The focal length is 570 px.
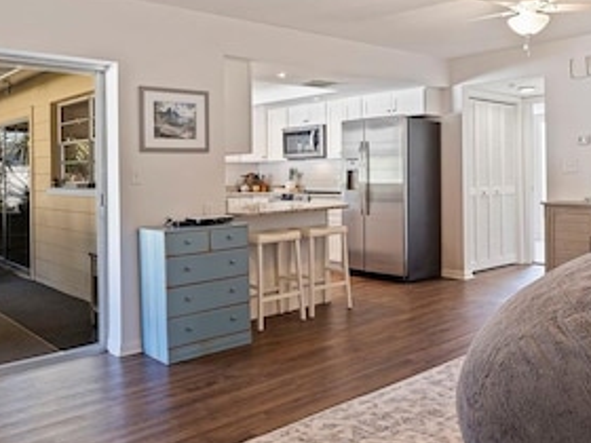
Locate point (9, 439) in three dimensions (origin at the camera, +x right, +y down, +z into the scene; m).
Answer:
(-1.42, 1.06, 2.90)

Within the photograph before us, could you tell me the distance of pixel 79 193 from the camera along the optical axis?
4375mm

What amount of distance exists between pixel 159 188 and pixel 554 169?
409 cm

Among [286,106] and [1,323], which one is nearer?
[1,323]

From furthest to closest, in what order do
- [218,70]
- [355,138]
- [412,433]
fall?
[355,138]
[218,70]
[412,433]

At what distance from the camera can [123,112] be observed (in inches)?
162

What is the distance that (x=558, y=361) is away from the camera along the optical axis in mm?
1853

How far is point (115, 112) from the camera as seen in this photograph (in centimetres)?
413

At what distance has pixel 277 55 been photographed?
5.09 meters

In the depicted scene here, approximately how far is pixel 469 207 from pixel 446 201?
0.91 feet

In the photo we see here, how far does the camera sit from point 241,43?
4.82 metres

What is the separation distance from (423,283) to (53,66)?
15.0 ft

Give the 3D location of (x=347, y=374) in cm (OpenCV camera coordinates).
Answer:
(32, 95, 377)

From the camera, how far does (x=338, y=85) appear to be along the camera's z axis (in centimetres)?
698

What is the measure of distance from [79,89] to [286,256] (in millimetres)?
2413

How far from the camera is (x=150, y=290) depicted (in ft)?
13.6

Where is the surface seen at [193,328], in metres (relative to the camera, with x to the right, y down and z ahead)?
(-0.73, 0.73, 4.10)

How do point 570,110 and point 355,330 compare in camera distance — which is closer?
point 355,330

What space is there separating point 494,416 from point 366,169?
203 inches

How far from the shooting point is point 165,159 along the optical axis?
441cm

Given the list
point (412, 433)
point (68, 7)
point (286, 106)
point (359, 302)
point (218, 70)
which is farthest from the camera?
point (286, 106)

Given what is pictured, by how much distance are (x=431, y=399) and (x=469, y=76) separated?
4.46 m

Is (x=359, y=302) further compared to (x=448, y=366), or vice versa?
(x=359, y=302)
